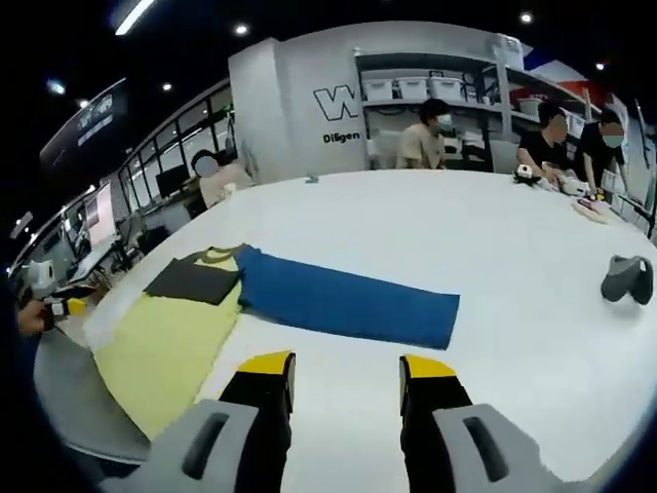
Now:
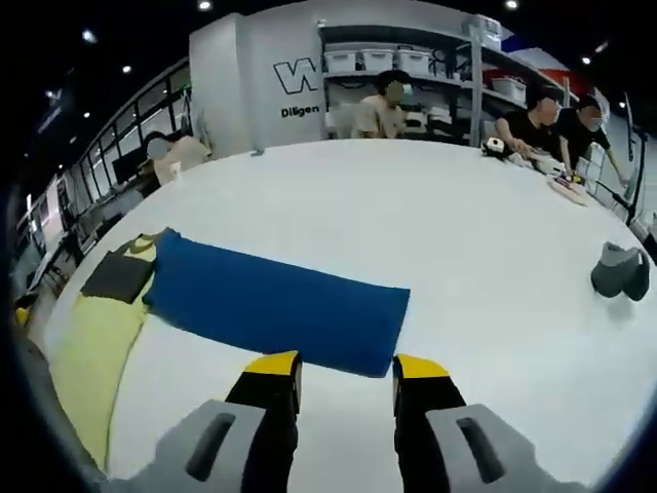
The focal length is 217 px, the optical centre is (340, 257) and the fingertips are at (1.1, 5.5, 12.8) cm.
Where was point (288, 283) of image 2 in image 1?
[364, 290]
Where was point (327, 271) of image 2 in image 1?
[390, 280]
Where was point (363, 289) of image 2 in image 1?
[421, 294]
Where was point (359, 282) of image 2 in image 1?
[417, 289]
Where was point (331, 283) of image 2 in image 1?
[394, 290]
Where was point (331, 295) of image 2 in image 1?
[398, 298]
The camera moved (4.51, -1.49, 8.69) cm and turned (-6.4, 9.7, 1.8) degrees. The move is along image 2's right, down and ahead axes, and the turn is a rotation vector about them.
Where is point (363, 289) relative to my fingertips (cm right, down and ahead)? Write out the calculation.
Same point in image 1: (421, 294)
Lens distortion: too large to triangulate
Estimated depth ≈ 21.1 cm
Right of the camera = (x − centre x) × depth / focal length = (363 − 340) × 21.1 / 217 = 2.2 cm
Down from the camera = (y − centre y) × depth / focal length = (289 − 257) × 21.1 / 217 = 3.1 cm
Offset = (right, down, depth) − fingertips = (2.2, 3.1, 21.1) − (1.1, 5.5, 12.8) = (1.1, -2.4, 8.3) cm
If I closed now, would that point be between the fingertips? no
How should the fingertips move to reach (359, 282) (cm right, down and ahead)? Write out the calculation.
Same point in image 1: (417, 289)
Lens distortion: too large to triangulate
Estimated depth ≈ 21.7 cm
Right of the camera = (x − centre x) × depth / focal length = (359 − 340) × 21.7 / 217 = 1.9 cm
Down from the camera = (y − centre y) × depth / focal length = (282 − 257) × 21.7 / 217 = 2.5 cm
Offset = (right, down, depth) − fingertips = (1.9, 2.5, 21.7) − (1.1, 5.5, 12.8) = (0.8, -3.0, 8.9) cm
If I closed now, would that point be between the fingertips? no
